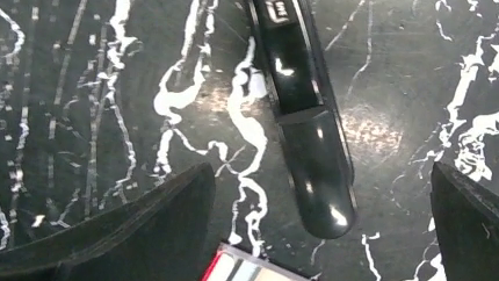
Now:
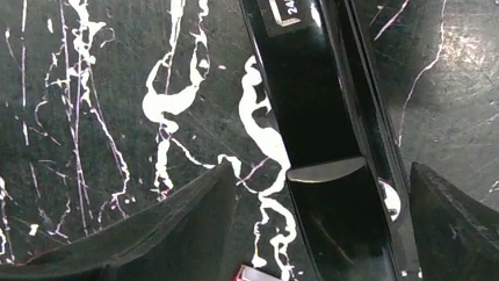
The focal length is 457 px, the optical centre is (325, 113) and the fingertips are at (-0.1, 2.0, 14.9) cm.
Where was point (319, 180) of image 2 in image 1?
[299, 120]
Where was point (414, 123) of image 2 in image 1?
[354, 110]
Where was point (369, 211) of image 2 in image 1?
[332, 142]
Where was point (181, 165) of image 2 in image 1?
[179, 151]
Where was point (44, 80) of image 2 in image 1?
[77, 83]
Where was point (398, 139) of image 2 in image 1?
[343, 120]
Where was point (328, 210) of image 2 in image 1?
[306, 141]
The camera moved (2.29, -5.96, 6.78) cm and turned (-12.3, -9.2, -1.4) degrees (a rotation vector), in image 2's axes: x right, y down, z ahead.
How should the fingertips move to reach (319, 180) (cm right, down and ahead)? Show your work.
Same point in image 1: (299, 120)
Lens distortion: small
Corrected for the turn = (299, 120) rotated by (12.3, 9.2, 1.4) degrees = (374, 21)
Parallax in y = 21 − 180 = -159 px
Pixels from centre = 21 − 113 = -92 px
Depth = (focal length × move down − pixels from centre × move ahead) / parallax = (457 × (-5.96) − (-92) × 6.78) / (-159) = (-2723.72 − (-623.76)) / (-159) = -2099.96 / (-159) = 13.2 cm
Right of the camera = (x − centre x) × depth / focal length = (319 − 325) × 13.2 / 457 = -0.2 cm
Down from the camera = (y − centre y) × depth / focal length = (180 − 113) × 13.2 / 457 = 1.9 cm
From the fingertips = (right, down, depth) − fingertips = (-0.2, 1.9, 13.2) − (-0.1, 2.0, 14.9) = (-0.1, -0.1, -1.7) cm
Between the fingers? maybe
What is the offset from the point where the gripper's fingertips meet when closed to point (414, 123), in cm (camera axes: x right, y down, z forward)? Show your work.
Same point in image 1: (354, 110)
Lens distortion: small
Corrected for the turn = (354, 110) rotated by (12.3, 9.2, 1.4) degrees = (432, 10)
Parallax in y = 10 − 123 = -113 px
Pixels from centre = 10 − 113 = -103 px
Depth = (focal length × move down − pixels from centre × move ahead) / parallax = (457 × (-5.96) − (-103) × 6.78) / (-113) = (-2723.72 − (-698.34)) / (-113) = -2025.38 / (-113) = 17.9 cm
Right of the camera = (x − centre x) × depth / focal length = (414 − 325) × 17.9 / 457 = 3.5 cm
Down from the camera = (y − centre y) × depth / focal length = (123 − 113) × 17.9 / 457 = 0.4 cm
From the fingertips = (right, down, depth) − fingertips = (3.5, 0.4, 17.9) − (-0.1, 2.0, 14.9) = (3.6, -1.6, 3.0) cm
Between the fingers? no
